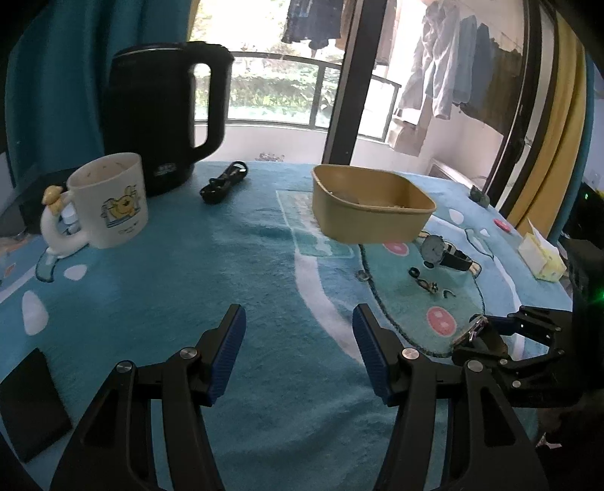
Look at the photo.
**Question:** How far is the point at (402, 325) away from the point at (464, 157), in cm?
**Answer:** approx 246.3 cm

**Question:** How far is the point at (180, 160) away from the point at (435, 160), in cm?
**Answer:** approx 236.5 cm

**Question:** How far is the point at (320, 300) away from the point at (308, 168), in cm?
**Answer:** approx 30.8 cm

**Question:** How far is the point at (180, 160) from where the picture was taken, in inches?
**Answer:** Around 10.9 in.

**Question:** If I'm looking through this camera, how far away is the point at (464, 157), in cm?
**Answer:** 179.0 cm, roughly.

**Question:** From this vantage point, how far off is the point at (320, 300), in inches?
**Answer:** Its depth is about 7.6 in.

